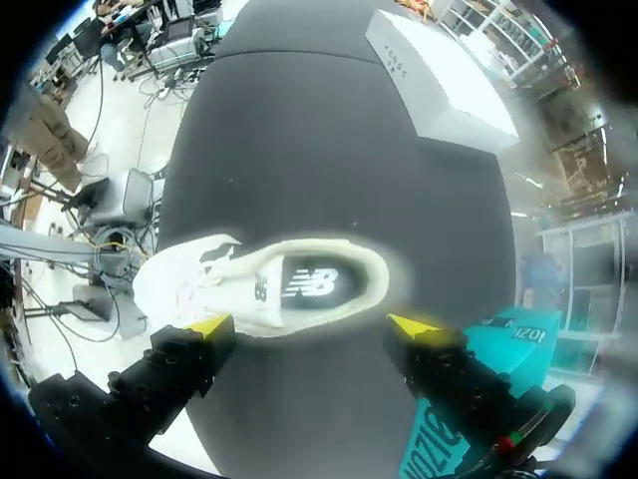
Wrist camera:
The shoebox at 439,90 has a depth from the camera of 8.8 inches.
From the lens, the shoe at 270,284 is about 6.0 inches away.
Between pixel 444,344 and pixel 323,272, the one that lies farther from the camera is pixel 323,272.
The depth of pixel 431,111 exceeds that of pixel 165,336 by 7.7 inches.
